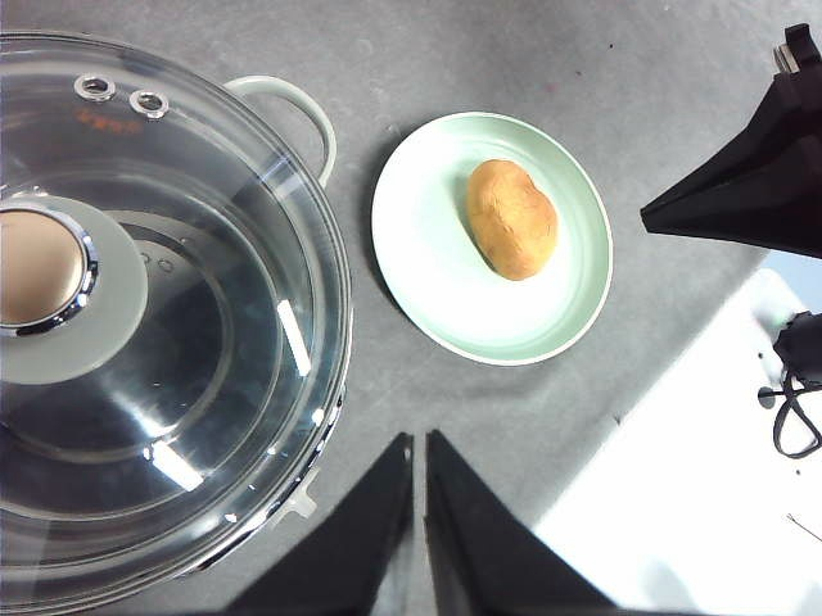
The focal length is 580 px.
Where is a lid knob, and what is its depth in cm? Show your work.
Position in the image: (46, 250)
Edges: (48, 211), (48, 329)
Apparent size = 329 - 211 = 118 px
Physical size ≈ 4.0 cm
Distance = focal length × physical size / apparent size = 580 × 4.0 / 118 = 19.7 cm
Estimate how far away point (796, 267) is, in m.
0.58
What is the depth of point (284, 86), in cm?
31.2
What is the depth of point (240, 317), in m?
0.36
